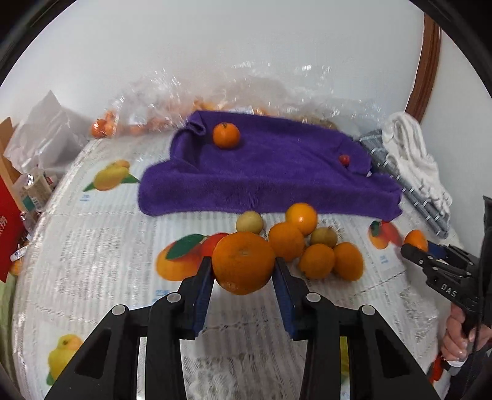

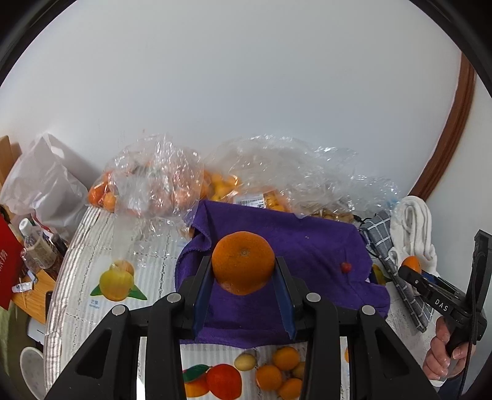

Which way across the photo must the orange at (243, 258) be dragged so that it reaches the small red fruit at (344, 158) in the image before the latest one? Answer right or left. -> right
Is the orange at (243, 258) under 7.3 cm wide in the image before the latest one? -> yes
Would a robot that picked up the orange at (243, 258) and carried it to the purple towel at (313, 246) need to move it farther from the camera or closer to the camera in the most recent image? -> farther
